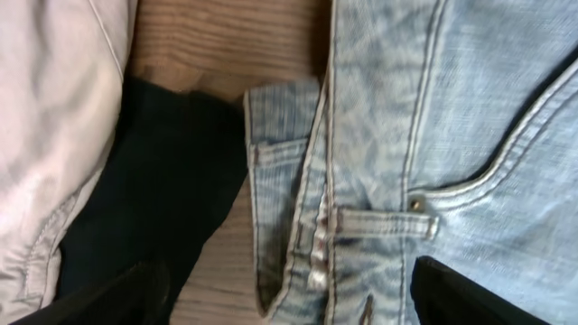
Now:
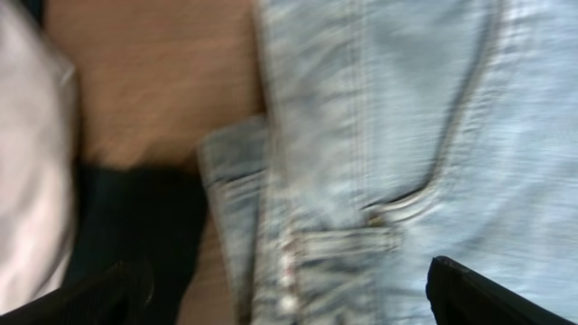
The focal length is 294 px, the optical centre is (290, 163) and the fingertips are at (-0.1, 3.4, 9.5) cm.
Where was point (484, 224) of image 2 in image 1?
[535, 225]
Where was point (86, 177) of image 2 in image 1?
[134, 90]
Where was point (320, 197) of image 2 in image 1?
[365, 174]
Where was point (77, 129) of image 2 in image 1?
[132, 35]
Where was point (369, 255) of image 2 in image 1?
[406, 240]
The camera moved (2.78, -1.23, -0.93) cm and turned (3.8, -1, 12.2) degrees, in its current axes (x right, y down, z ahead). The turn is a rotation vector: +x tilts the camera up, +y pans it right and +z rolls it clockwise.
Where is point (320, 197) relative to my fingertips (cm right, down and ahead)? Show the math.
Match in image 1: (365, 174)
Lens distortion: small
With the camera's turn undone = (365, 174) rotated by (-3.8, 1, -12.2) degrees = (373, 177)
Shift in x = 373 − 320 = 53 px
Pixels from centre = 373 − 290 = 83 px
Depth = (focal length × move right − pixels from centre × move ahead) ÷ shift = (294 × 2.78 − 83 × (-0.93)) ÷ 53 = (817.32 − (-77.19)) ÷ 53 = 894.51 ÷ 53 = 16.9 cm
Right of the camera = (x − centre x) × depth ÷ focal length = (320 − 290) × 16.9 ÷ 294 = 1.7 cm
Down from the camera = (y − centre y) × depth ÷ focal length = (197 − 163) × 16.9 ÷ 294 = 2.0 cm
Offset = (right, down, depth) − fingertips = (1.7, 2.0, 16.9) − (-0.1, 3.4, 9.5) = (1.8, -1.4, 7.4) cm
Would the fingertips close on that exact spot? no
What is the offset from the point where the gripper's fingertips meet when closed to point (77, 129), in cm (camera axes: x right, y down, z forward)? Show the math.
Match in image 1: (132, 35)
Lens distortion: small
With the camera's turn undone = (132, 35) rotated by (-3.8, 1, -12.2) degrees = (121, 93)
Shift in x = 121 − 77 = 44 px
Pixels from centre = 121 − 290 = -169 px
Depth = (focal length × move right − pixels from centre × move ahead) ÷ shift = (294 × 2.78 − (-169) × (-0.93)) ÷ 44 = (817.32 − 157.17) ÷ 44 = 660.15 ÷ 44 = 15.0 cm
Right of the camera = (x − centre x) × depth ÷ focal length = (77 − 290) × 15.0 ÷ 294 = -10.9 cm
Down from the camera = (y − centre y) × depth ÷ focal length = (129 − 163) × 15.0 ÷ 294 = -1.7 cm
Offset = (right, down, depth) − fingertips = (-10.9, -1.7, 15.0) − (-0.1, 3.4, 9.5) = (-10.8, -5.1, 5.5) cm
Would the fingertips close on that exact spot? no
